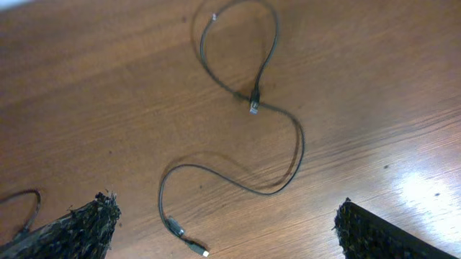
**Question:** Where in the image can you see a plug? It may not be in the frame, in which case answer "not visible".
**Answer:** column 253, row 106

